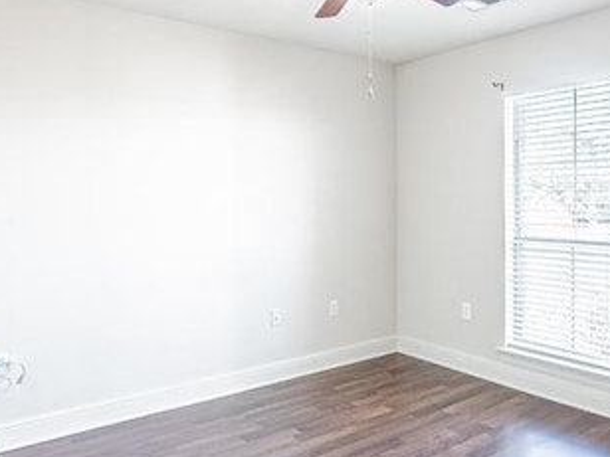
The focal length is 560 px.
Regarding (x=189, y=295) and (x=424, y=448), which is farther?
(x=189, y=295)

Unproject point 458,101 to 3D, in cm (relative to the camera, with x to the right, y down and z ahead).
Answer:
(121, -99, 423)

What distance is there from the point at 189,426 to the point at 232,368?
0.62m

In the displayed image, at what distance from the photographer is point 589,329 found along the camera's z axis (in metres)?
3.42

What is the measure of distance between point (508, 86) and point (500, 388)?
2148mm

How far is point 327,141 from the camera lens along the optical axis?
4.47 m

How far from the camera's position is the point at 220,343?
400 centimetres

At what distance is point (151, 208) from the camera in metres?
3.74

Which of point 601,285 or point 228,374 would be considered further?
point 228,374

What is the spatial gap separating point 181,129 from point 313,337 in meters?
1.84

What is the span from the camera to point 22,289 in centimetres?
336

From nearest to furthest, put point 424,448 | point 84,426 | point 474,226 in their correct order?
point 424,448, point 84,426, point 474,226

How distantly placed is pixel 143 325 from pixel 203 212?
0.81 metres

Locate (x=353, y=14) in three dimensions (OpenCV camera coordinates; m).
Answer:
(0.32, -1.35, 3.51)

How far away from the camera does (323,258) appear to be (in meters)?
4.48

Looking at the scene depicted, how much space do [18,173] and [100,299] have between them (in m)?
0.84

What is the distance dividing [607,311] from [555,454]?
1.01 metres

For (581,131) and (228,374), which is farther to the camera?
(228,374)

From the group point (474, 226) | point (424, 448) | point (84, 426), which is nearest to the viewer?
point (424, 448)

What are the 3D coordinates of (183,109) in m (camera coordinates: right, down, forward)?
(-0.77, -0.78, 3.83)

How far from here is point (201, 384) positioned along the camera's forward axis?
3.91 meters

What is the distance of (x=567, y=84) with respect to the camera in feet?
11.2

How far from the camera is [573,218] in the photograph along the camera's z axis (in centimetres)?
348
